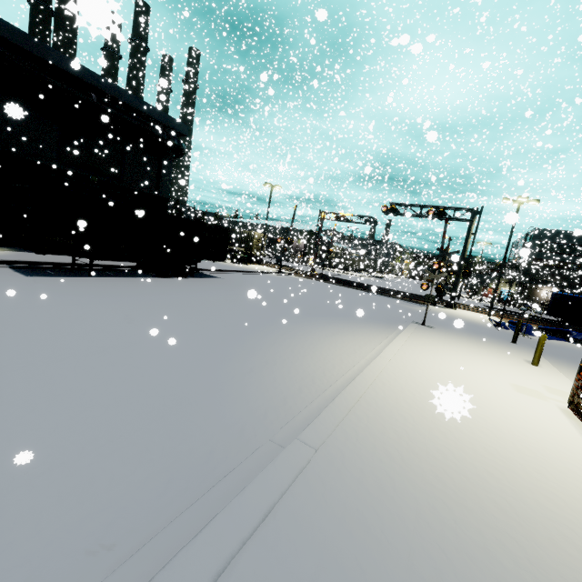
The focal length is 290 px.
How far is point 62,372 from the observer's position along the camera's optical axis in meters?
5.12

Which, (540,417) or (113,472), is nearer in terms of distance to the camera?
(113,472)

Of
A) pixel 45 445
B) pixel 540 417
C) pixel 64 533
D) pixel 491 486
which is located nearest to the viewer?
pixel 64 533

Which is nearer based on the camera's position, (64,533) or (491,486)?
(64,533)

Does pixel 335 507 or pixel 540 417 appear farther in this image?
pixel 540 417

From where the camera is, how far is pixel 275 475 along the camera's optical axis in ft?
10.7

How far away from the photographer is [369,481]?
11.4 feet

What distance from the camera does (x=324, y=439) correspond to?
13.4 ft

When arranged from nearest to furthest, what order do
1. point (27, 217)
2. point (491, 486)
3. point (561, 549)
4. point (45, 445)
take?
1. point (561, 549)
2. point (45, 445)
3. point (491, 486)
4. point (27, 217)

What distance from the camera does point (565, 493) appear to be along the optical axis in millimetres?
3893

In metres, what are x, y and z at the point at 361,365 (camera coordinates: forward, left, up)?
(7.97, -1.93, -2.03)

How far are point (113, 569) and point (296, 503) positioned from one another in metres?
1.62

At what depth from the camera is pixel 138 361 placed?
6.05m

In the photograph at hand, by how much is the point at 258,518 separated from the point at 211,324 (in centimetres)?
727

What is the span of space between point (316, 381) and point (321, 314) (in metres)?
7.93

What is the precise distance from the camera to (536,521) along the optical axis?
3.32m

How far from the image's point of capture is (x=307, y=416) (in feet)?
16.4

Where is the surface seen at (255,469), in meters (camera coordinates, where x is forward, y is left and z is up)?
(3.59, 0.44, -2.21)

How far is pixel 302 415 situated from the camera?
4.97 metres

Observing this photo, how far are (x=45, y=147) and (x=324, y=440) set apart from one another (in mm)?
21709

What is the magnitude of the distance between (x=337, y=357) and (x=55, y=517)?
6.77 metres

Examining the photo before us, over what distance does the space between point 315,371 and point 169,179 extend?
21836 millimetres

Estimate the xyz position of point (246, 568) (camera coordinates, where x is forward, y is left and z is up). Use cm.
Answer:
(231, 35, -220)
